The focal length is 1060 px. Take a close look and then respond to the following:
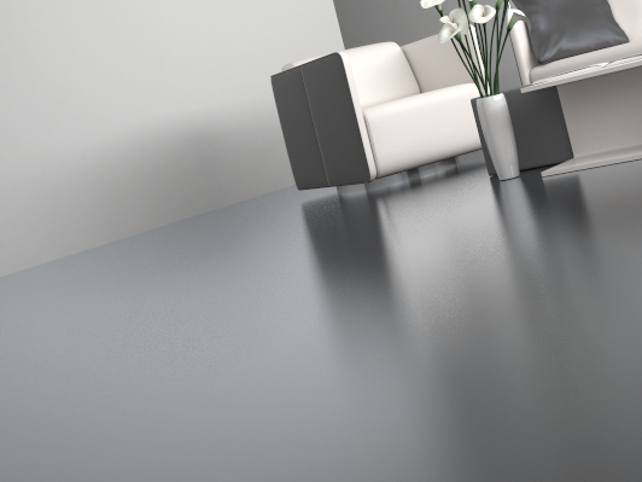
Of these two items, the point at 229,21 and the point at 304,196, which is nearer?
the point at 304,196

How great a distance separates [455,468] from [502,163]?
2.82m

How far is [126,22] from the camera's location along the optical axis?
20.5 ft

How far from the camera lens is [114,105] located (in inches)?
241

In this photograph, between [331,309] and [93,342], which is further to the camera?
[93,342]

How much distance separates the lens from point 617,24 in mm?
5613

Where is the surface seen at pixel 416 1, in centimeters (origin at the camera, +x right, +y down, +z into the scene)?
(80, -202, 884)

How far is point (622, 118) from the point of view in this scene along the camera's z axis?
371 centimetres

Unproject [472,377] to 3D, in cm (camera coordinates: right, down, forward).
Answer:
(20, 18, 143)

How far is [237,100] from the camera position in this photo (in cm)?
683

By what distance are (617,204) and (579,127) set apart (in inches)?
51.2

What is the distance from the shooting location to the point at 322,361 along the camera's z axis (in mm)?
1761

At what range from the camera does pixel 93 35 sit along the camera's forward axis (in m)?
6.06

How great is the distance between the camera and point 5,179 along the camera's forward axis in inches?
220

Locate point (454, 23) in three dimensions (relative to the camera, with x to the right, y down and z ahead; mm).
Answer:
(469, -763, 3684)

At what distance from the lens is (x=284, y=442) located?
138 cm

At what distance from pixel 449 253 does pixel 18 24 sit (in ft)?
12.8

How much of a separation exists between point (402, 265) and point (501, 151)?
4.72 ft

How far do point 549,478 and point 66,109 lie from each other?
5211 mm

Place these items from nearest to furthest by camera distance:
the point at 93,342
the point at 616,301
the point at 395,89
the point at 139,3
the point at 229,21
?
the point at 616,301 → the point at 93,342 → the point at 395,89 → the point at 139,3 → the point at 229,21

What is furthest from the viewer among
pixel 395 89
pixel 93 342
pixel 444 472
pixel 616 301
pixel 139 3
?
pixel 139 3

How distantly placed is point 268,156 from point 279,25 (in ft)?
3.05
